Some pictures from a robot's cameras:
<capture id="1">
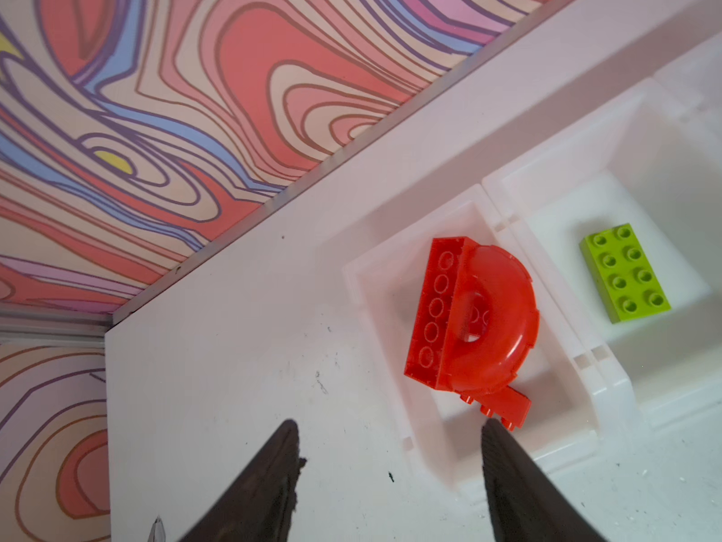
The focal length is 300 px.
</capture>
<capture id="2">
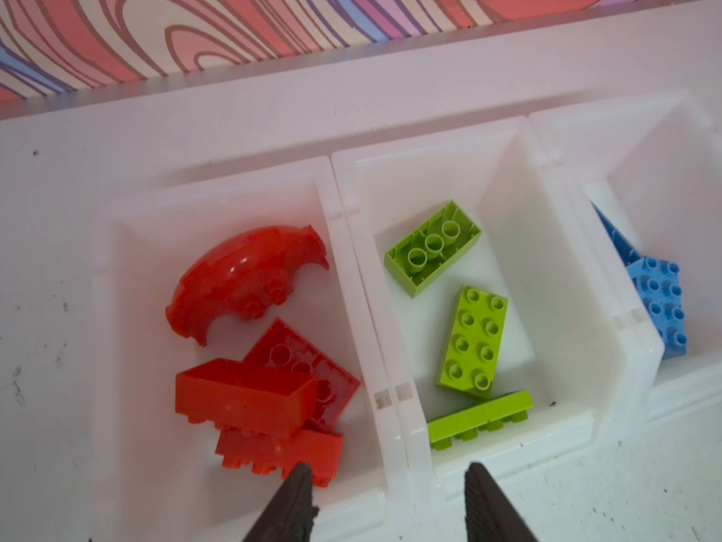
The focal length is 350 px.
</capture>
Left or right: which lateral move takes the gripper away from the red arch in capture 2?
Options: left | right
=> right
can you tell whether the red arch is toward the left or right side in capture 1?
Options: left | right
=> right
